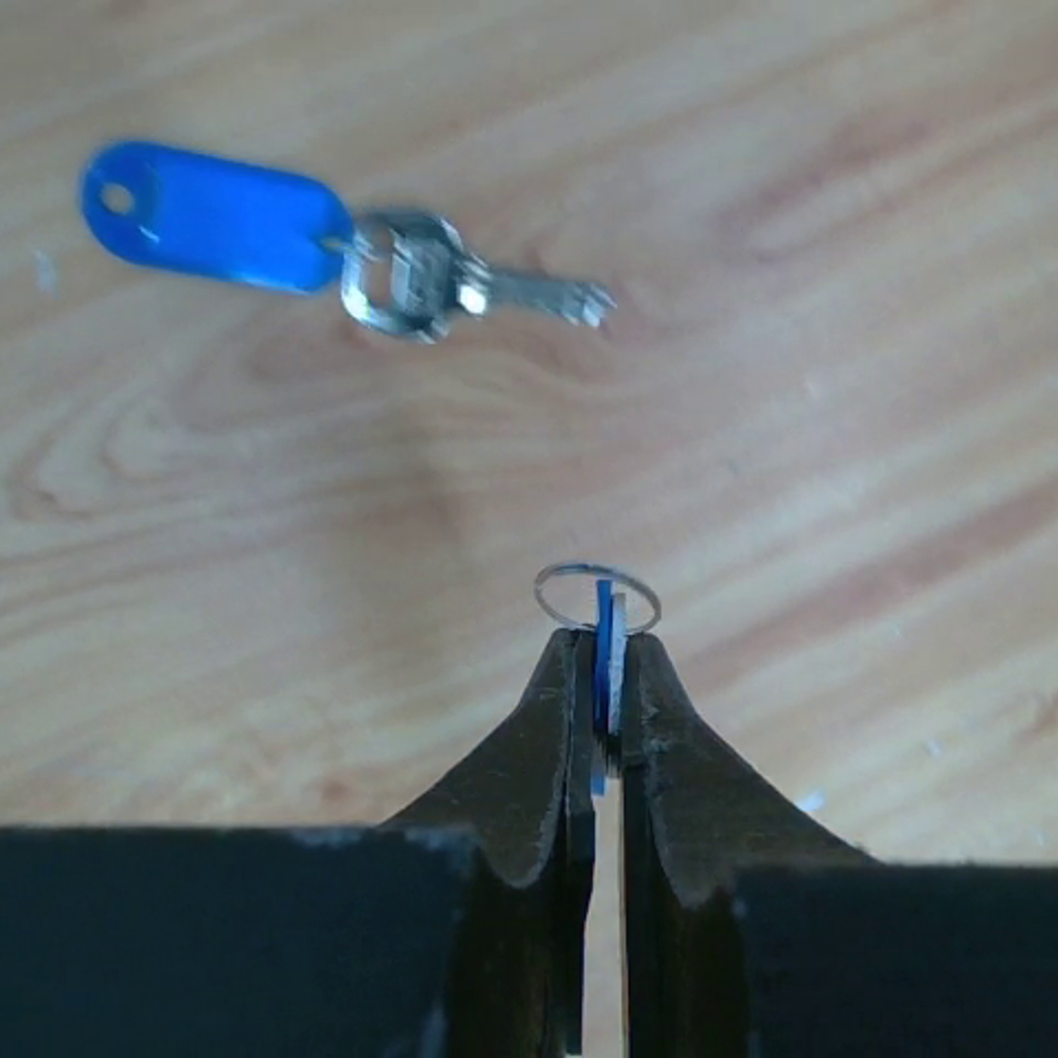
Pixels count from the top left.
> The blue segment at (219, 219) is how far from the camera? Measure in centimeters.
17.8 centimeters
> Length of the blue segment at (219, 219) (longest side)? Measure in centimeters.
4.5 centimeters
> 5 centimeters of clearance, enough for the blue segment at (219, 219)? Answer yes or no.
yes
